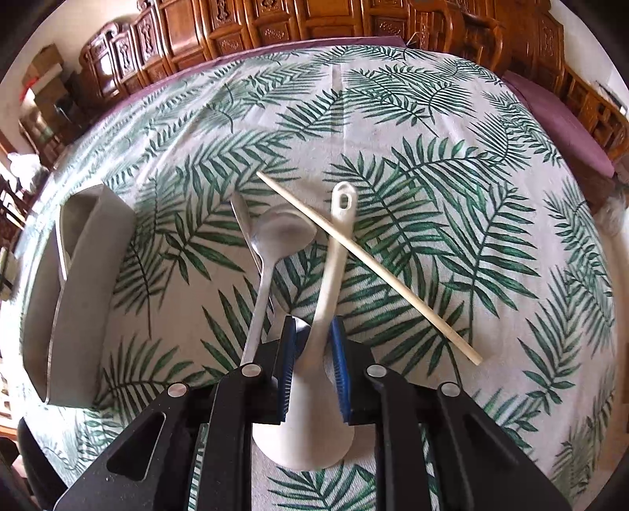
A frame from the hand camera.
Of pixel x=298, y=382 and pixel x=294, y=144, the one nearer the lens is pixel x=298, y=382.
Of pixel x=188, y=252 and pixel x=196, y=111, the one nearer the lens is pixel x=188, y=252.
Of pixel x=339, y=426 and pixel x=363, y=309, the one nearer the lens is pixel x=339, y=426.
The estimated depth of pixel x=307, y=106 from the camera is 22 cm.
Between pixel x=188, y=252 and pixel x=294, y=144, the distance is 13 cm.
